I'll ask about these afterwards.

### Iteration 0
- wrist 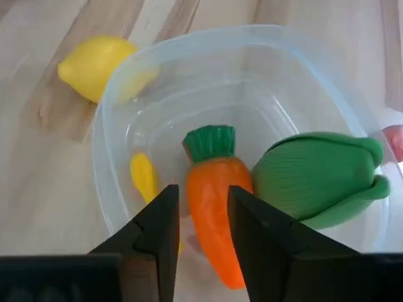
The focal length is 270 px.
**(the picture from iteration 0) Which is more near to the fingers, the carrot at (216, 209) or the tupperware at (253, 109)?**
the carrot


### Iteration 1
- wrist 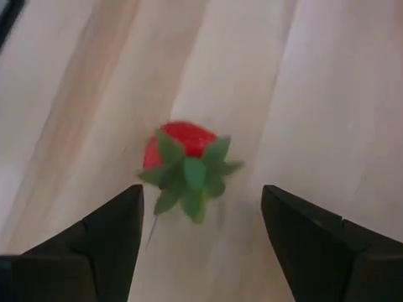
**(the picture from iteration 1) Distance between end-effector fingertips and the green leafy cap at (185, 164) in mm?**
19 mm

